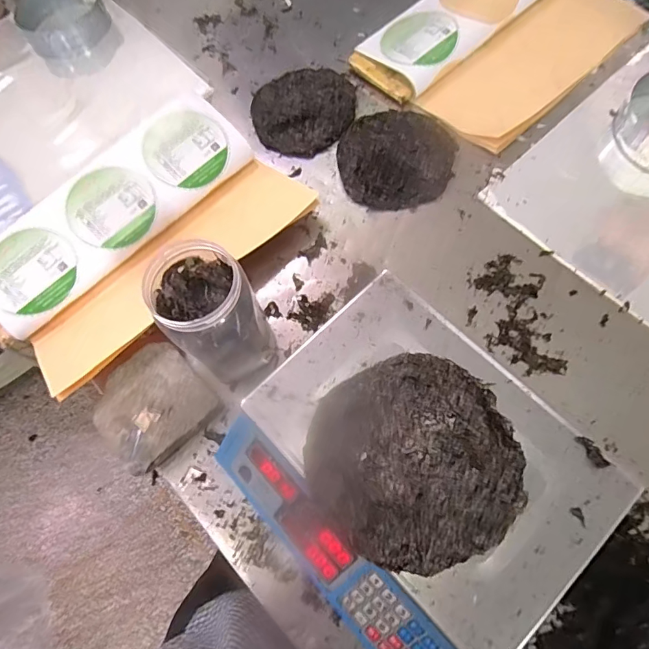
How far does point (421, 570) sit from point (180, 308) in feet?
1.275

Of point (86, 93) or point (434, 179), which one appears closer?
point (434, 179)

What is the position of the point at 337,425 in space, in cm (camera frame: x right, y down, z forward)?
(1.3, 10.3, 46.3)

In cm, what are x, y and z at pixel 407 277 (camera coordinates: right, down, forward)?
(13.4, -7.6, 73.8)

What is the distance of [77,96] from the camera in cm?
96.8

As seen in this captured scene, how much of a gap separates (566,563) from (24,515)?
141.8 cm

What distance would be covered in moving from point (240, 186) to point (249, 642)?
697mm

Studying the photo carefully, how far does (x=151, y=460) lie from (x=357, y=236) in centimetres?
47.2

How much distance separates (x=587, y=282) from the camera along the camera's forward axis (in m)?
0.721

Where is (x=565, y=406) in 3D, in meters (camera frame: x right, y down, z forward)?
(0.343, 0.117, 0.651)

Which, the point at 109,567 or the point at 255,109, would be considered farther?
the point at 109,567

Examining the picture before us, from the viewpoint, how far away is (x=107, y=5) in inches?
40.15

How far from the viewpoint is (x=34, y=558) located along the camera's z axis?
1.258 m

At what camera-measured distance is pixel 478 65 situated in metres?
0.920

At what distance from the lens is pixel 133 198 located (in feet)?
2.508

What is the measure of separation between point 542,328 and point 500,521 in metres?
0.371

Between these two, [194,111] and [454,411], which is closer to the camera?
[454,411]

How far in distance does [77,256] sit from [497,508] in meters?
0.695

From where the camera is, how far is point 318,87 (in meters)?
0.899

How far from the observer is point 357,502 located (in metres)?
0.430

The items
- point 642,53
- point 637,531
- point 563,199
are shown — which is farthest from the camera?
point 642,53

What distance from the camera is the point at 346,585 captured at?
47.5cm

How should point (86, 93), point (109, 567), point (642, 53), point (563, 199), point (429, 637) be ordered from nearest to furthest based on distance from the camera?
point (429, 637) < point (563, 199) < point (642, 53) < point (86, 93) < point (109, 567)
